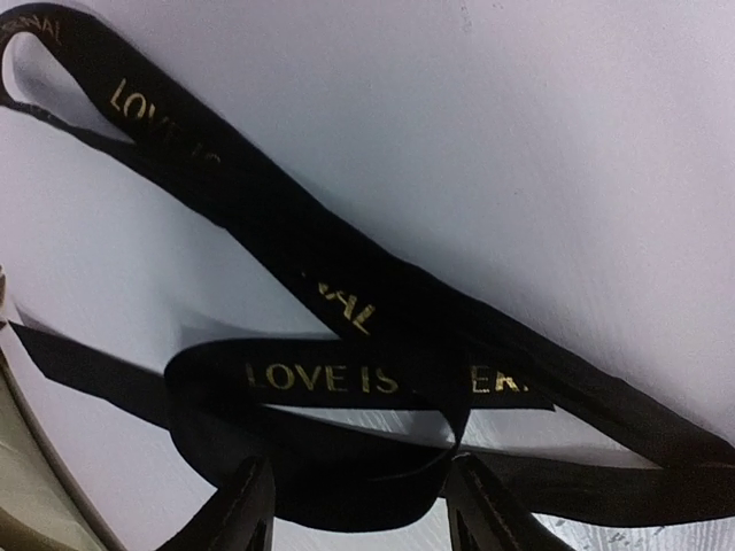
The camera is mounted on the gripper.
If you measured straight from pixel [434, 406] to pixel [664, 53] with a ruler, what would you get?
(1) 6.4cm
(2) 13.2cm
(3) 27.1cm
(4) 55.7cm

(2)

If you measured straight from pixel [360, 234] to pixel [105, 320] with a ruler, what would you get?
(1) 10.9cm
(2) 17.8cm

(1)

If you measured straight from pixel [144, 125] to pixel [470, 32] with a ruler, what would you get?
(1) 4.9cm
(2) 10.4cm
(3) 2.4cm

(2)

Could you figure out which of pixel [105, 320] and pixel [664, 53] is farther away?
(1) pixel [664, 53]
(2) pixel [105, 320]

(2)

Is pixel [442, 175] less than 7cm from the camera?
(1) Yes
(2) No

(2)

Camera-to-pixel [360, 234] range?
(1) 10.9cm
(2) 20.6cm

(1)

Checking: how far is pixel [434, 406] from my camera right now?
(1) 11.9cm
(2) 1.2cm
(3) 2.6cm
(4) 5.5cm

(1)

